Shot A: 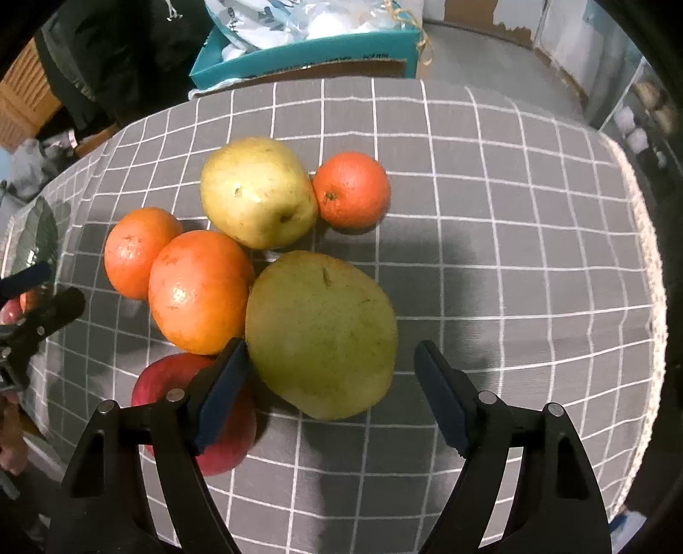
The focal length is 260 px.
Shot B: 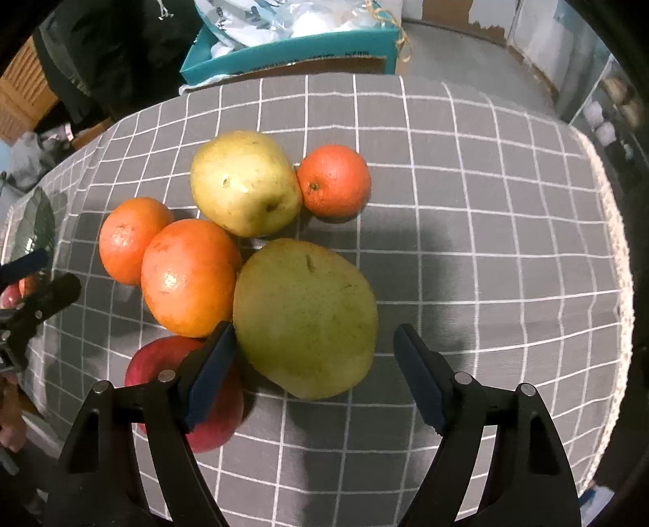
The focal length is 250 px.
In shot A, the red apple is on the left.
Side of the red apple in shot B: left.
